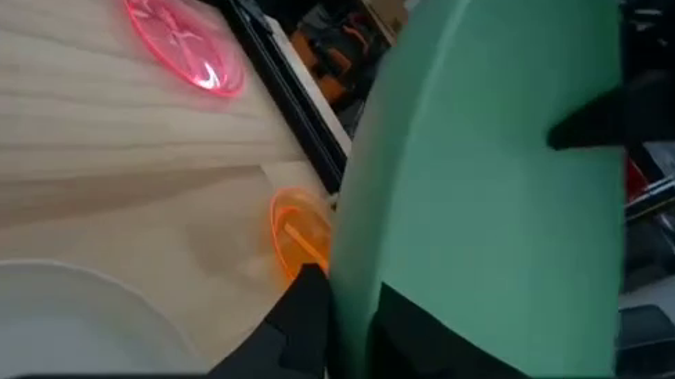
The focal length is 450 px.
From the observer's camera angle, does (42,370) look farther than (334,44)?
No

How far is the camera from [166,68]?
0.445m

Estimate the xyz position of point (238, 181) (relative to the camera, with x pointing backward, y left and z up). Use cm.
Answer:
(-44.3, 10.0, 0.7)

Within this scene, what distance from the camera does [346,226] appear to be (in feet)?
0.293

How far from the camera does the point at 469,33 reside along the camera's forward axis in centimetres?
13.3

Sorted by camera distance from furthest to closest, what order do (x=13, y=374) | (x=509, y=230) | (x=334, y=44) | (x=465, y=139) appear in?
1. (x=334, y=44)
2. (x=13, y=374)
3. (x=509, y=230)
4. (x=465, y=139)

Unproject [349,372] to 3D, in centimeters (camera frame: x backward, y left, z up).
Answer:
(-8.2, -0.2, -3.4)

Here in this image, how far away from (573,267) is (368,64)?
2.708 m

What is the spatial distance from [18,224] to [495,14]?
10.07 inches

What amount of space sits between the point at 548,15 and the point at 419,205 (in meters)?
0.081

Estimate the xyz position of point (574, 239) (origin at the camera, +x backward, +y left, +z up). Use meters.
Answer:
(-0.198, -0.101, -0.022)

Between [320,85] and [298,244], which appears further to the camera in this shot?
[320,85]

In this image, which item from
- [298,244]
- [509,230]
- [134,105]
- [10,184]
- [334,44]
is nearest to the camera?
[509,230]

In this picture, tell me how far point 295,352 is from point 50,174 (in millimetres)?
274

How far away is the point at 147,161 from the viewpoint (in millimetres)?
349

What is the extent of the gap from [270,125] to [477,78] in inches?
17.75

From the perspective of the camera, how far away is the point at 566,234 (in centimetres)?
19.6

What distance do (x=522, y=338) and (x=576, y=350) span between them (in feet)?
0.115

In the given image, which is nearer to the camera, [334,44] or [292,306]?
[292,306]

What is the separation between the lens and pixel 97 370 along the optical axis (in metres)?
0.229

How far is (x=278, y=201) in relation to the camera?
1.595 feet

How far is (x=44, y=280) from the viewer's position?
0.231 metres

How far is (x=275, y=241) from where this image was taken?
1.424ft
